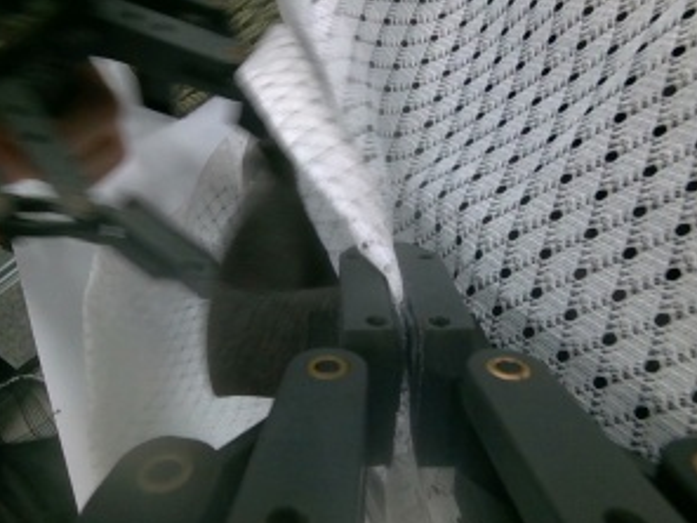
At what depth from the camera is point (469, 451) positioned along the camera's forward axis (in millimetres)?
71

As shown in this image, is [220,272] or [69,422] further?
[69,422]

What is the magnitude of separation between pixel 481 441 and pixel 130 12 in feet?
0.536

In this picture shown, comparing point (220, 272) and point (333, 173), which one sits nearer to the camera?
point (333, 173)

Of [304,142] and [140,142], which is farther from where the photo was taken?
[140,142]

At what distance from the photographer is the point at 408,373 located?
8.6 centimetres

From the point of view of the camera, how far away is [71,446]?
211mm

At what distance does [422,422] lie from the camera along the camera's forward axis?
0.263ft

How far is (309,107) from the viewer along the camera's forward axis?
4.86 inches

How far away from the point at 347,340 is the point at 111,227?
9.5cm

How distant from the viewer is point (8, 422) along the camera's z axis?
322 millimetres

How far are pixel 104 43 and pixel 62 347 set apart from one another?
0.145 meters

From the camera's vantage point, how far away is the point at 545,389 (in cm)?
6.5

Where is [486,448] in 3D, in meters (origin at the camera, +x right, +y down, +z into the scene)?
(0.017, 0.023, 0.063)

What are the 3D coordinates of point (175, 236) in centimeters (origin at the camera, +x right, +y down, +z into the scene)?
(-5.0, -0.7, 14.7)

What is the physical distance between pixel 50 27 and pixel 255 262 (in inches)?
3.71

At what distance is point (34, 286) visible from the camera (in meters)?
0.264

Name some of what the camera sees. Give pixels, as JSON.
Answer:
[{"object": "mesh fabric", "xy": [606, 149]}]
